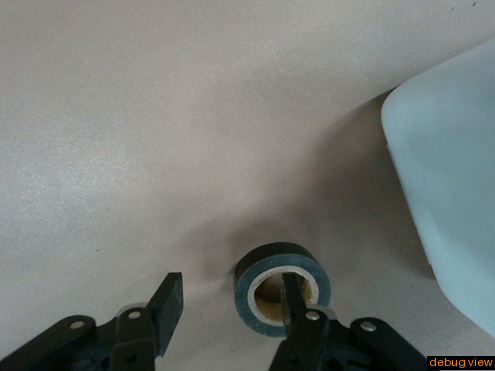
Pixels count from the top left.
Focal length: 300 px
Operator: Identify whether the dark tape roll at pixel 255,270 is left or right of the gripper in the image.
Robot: right
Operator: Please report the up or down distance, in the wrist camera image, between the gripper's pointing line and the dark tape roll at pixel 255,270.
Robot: up 0.7 inches
